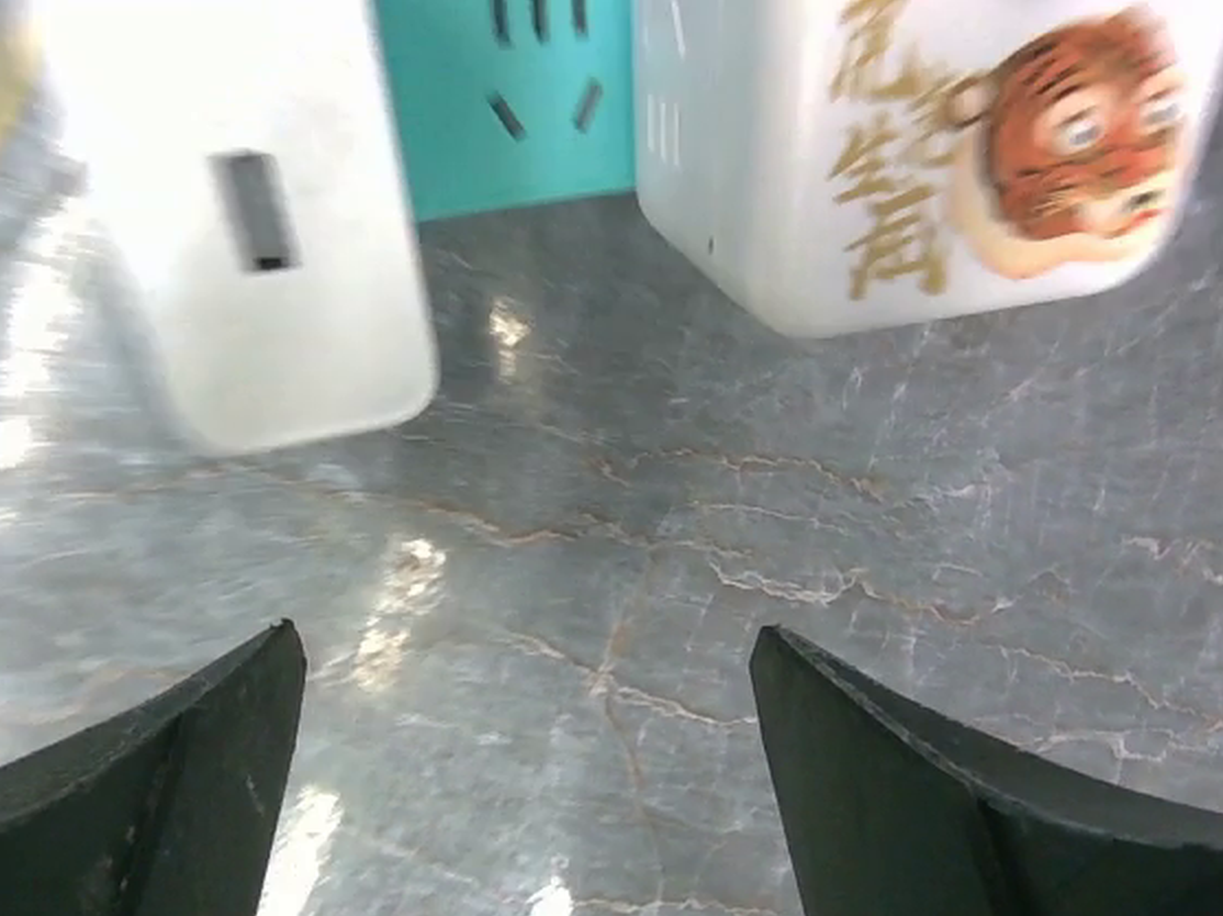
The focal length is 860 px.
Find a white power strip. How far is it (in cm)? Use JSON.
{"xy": [231, 130], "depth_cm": 8.5}
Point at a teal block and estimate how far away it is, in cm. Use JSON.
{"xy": [510, 86], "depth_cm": 13.1}
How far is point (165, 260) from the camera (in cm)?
9.1
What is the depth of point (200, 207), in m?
0.089
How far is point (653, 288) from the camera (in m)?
0.186
